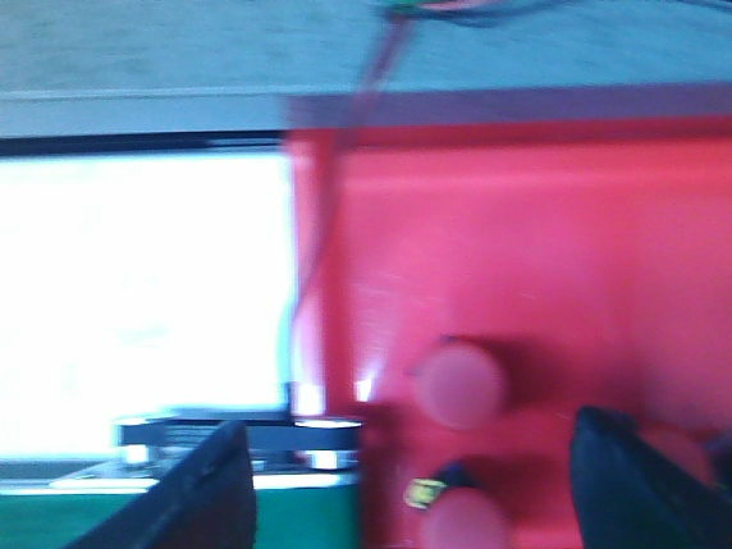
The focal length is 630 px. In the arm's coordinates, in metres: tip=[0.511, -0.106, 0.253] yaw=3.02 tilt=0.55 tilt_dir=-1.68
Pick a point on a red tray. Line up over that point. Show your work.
Red tray: at (635, 259)
Going straight down, the gripper lands at: (423, 432)
Gap right in the image ≈ 0.114 m
Gap up in the image ≈ 0.088 m
Image right, in the arm's axes = (cos(yaw), sin(yaw)) = (cos(3.02), sin(3.02)) = (-0.993, 0.121)
Image up, in the arm's axes = (-sin(yaw), cos(yaw)) = (-0.121, -0.993)
Move = gap right × image right + gap up × image up = 0.114 × (-0.993, 0.121) + 0.088 × (-0.121, -0.993) = (-0.124, -0.074) m
Target = tip + move = (0.511, -0.106) + (-0.124, -0.074) = (0.387, -0.180) m
Distance to move = √((-0.124)² + (-0.074)²) = 0.144 m
Lined up before moving (within 0.02 m)? 0.144 ≥ 0.02, so no
